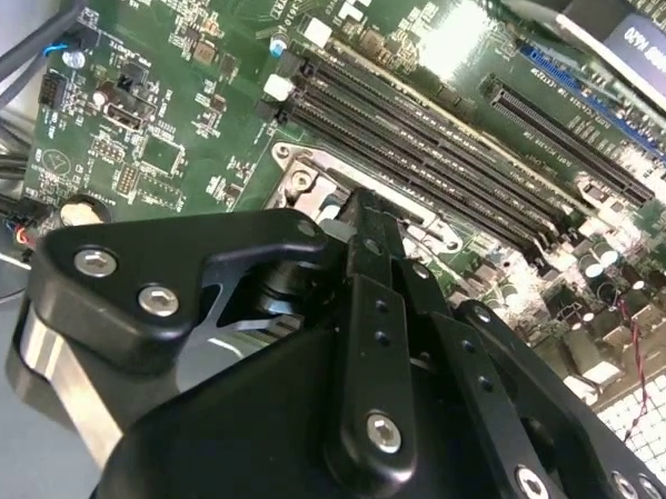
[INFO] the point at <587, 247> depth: 19.4 centimeters.
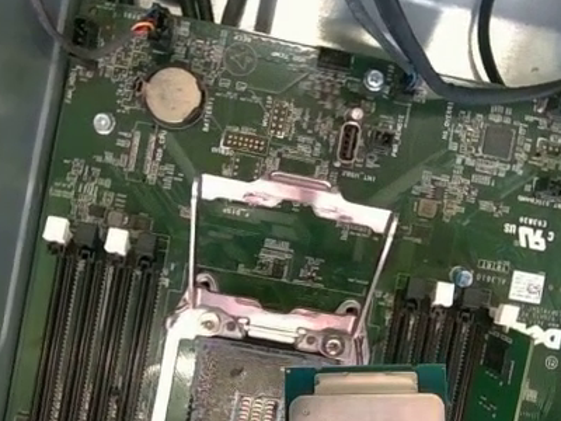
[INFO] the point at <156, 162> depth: 21.1 centimeters.
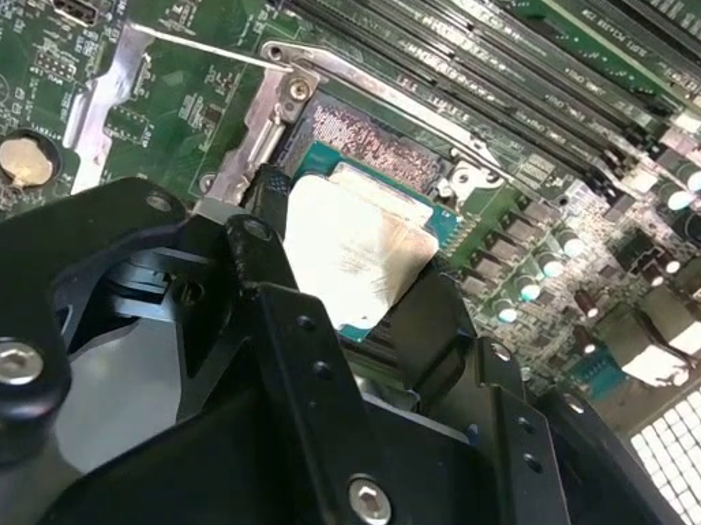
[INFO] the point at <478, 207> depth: 22.0 centimeters.
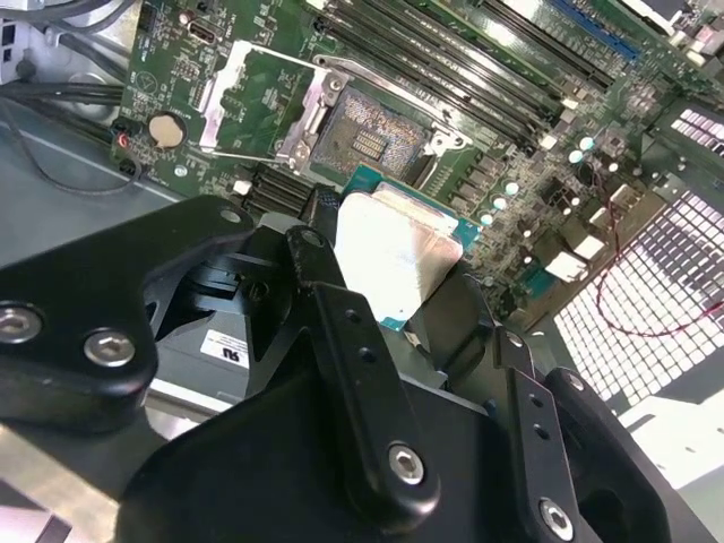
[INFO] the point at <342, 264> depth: 14.5 centimeters.
